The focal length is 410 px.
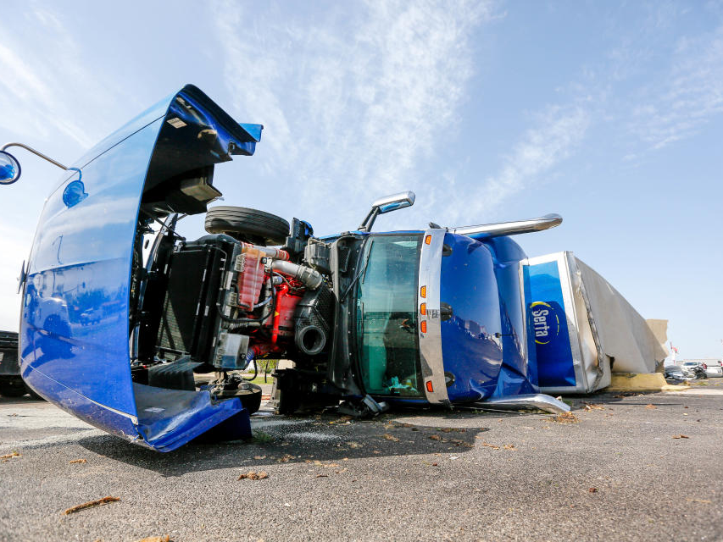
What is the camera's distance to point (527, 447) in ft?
8.94

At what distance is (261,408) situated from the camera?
5359 mm

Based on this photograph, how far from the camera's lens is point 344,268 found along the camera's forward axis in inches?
173

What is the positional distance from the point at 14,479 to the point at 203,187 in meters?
2.49

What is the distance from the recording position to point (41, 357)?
114 inches

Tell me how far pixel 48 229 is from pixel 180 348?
4.51 ft

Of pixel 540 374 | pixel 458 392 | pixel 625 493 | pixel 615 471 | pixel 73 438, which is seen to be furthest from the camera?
pixel 540 374

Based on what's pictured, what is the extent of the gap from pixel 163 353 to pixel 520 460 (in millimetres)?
3214

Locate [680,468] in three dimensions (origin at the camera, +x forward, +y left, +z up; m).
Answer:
(2.04, -1.60, -0.99)

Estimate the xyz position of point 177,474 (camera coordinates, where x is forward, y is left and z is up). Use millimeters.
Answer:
(2181, 960, -1067)

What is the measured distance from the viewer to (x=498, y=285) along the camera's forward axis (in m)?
4.92

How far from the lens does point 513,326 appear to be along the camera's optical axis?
4.85m

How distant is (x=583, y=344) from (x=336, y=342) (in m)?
4.37

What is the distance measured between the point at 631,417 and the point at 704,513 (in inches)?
130

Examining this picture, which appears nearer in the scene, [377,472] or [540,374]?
[377,472]

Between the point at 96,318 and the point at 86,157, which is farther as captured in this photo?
the point at 86,157

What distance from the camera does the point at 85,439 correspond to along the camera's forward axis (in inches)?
119

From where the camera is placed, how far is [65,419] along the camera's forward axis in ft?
14.7

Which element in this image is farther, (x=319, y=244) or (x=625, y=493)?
(x=319, y=244)

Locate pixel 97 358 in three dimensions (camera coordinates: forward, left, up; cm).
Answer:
(231, 146, -49)

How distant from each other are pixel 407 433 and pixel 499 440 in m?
0.74

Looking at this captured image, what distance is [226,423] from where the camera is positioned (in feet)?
9.64

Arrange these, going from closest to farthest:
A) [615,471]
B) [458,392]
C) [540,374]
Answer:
[615,471]
[458,392]
[540,374]
